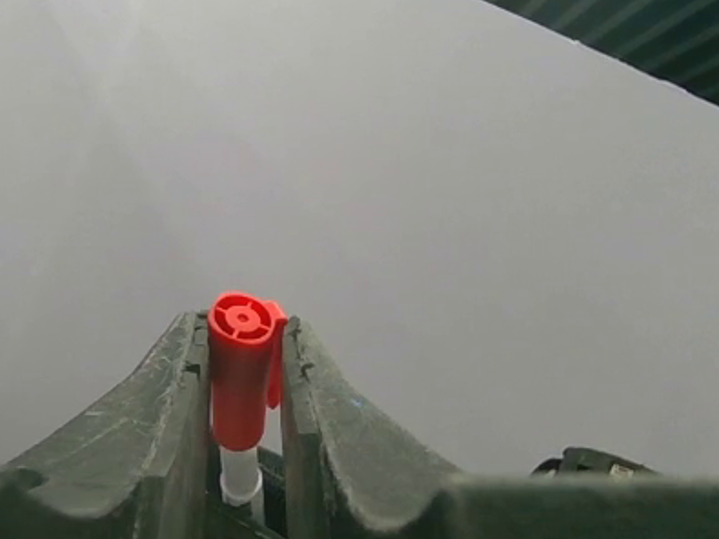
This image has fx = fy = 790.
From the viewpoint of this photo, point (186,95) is 30.2 inches away.
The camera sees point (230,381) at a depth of 5.0 inches.
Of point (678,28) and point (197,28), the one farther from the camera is point (678,28).
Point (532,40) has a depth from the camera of 32.5 inches.
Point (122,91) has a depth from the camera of 29.9 inches.
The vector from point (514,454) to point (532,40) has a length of 16.4 inches.
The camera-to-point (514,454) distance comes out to 31.6 inches.
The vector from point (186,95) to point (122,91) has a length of 2.5 inches.
